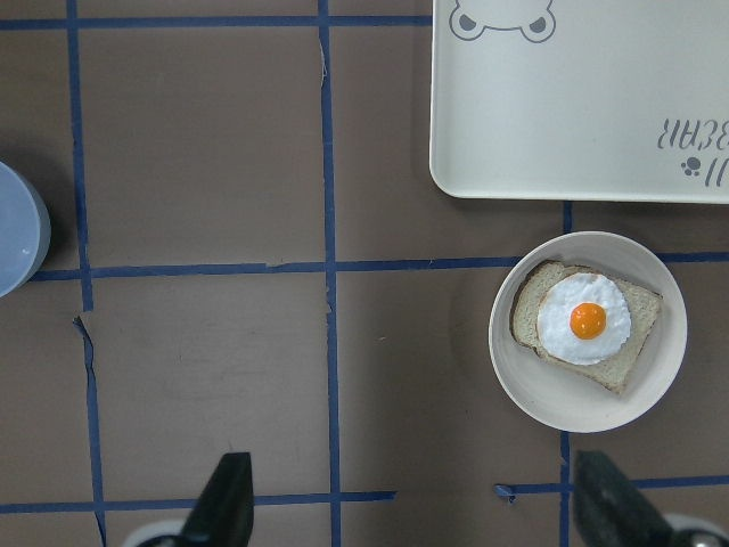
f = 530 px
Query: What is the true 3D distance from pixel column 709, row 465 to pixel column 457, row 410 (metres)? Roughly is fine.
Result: 0.28 m or so.
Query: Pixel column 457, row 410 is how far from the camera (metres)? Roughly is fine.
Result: It's roughly 0.54 m from the lens.
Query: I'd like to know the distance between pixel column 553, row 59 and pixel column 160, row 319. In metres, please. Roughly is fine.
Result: Around 0.47 m.
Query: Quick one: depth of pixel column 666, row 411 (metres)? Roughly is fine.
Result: 0.55 m from the camera.
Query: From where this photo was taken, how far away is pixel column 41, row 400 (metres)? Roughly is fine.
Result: The depth is 0.53 m.
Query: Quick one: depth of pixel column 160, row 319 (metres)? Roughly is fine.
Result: That's 0.53 m.
